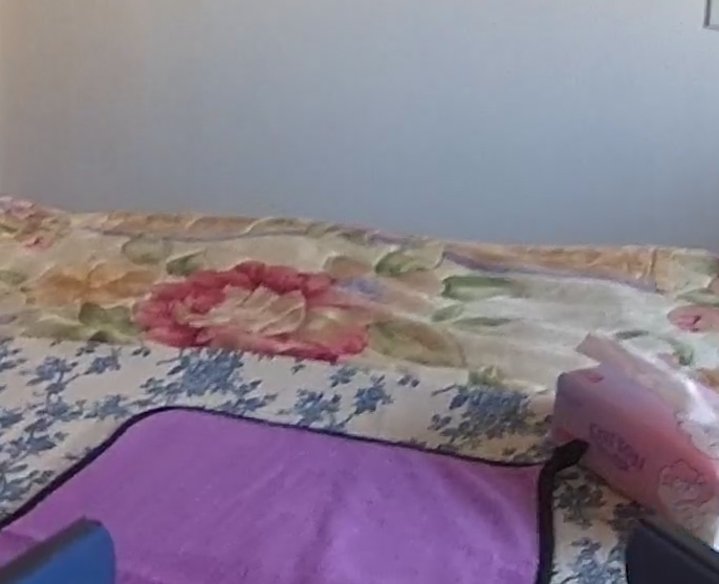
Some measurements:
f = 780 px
nearer to lens (the surface at (430, 79) / the tissue pack at (680, 458)): tissue pack at (680, 458)
farther item, the surface at (636, 145) vs the surface at (395, 265): surface at (636, 145)
depth to the surface at (384, 394) (millimeters): 591
more distant: the surface at (401, 346) or the surface at (174, 535): surface at (401, 346)
the surface at (88, 77) distance from lens (millimeters): 1885
